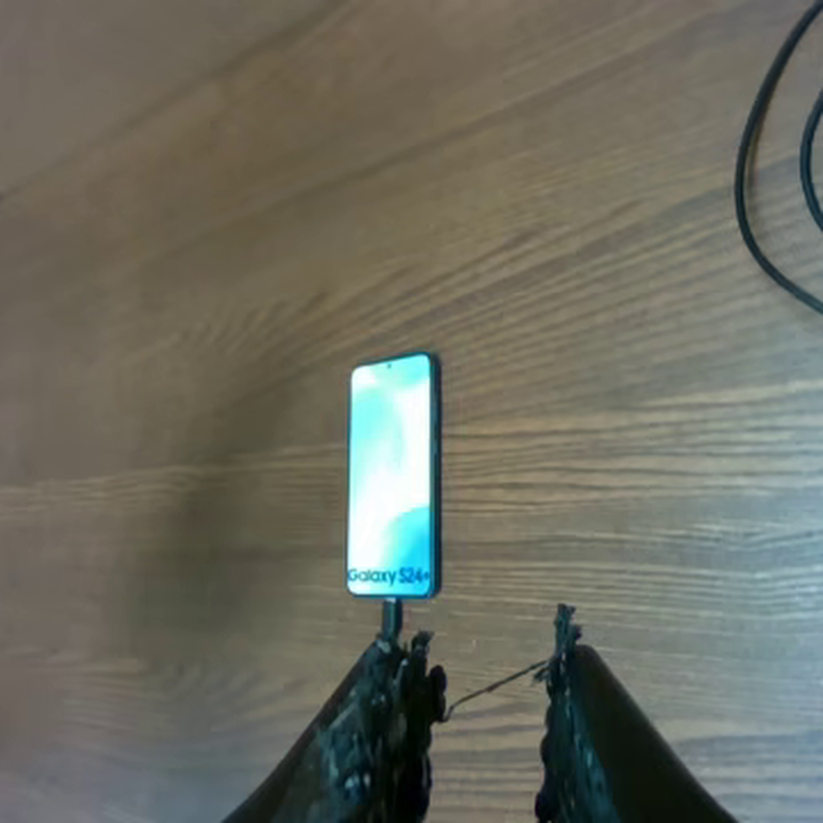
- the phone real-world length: 15.7 centimetres.
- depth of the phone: 48.3 centimetres.
